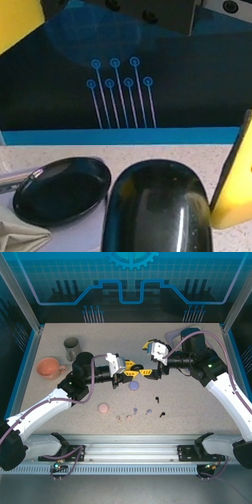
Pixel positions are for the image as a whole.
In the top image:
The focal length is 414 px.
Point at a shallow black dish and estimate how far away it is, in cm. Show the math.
Pixel: (63, 191)
Edge pixels: (15, 215), (108, 169)
Apparent size = √((108 − 15)² + (215 − 169)²) = 104 px
Physical size ≈ 15.0 cm
Depth = focal length × physical size ÷ apparent size = 414 × 15.0 ÷ 104 = 59.7 cm
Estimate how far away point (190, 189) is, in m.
0.072
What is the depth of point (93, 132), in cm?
81.4
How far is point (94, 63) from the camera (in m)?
0.747
